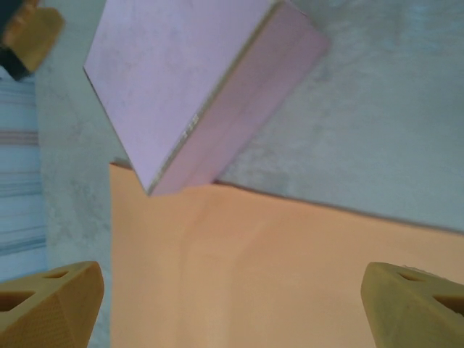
### Pretend the robot grabs the orange paper seen at column 275, row 275 and brings it to the gift box seen at column 180, row 79. Does the gripper carry it left or right in the frame?
left

### which vertical way in the frame should the gripper move to line up with the orange paper seen at column 275, row 275?
down

